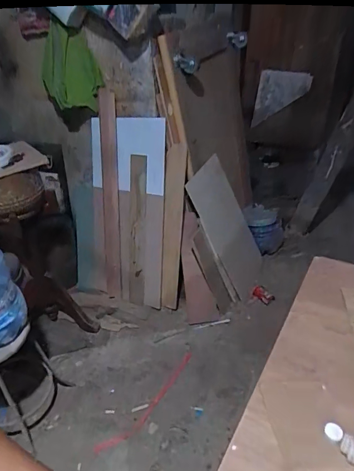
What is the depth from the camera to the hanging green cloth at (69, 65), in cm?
153.1
